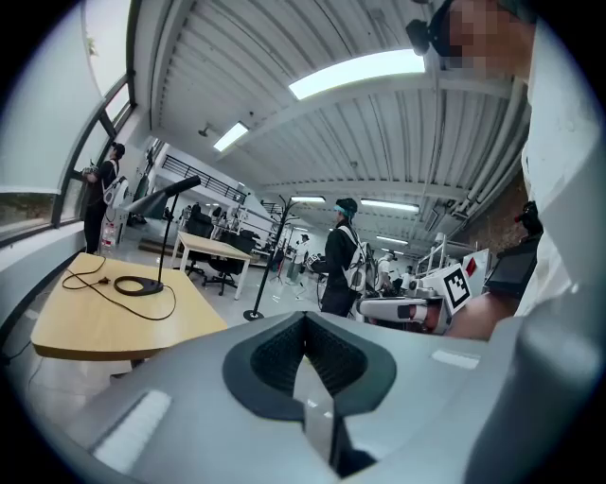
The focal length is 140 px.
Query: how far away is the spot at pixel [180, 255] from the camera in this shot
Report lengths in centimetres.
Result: ~277 cm
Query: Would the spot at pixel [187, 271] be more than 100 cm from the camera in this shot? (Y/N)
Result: Y
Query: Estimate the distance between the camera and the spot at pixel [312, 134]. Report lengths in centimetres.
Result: ~198 cm
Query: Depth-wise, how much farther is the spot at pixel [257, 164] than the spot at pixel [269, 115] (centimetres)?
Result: ~165 cm
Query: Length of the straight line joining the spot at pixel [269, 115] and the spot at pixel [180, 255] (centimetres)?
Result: ~343 cm
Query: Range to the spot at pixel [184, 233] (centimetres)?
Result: ~195 cm
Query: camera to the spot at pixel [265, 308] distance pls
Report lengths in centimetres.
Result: ~218 cm
